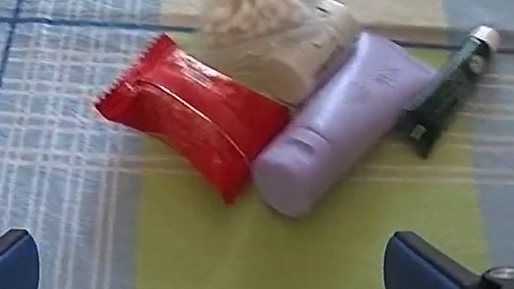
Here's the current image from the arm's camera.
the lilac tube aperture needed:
3.2 cm
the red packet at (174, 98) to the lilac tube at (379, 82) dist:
9.2 cm
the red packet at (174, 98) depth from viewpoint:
25.7 cm
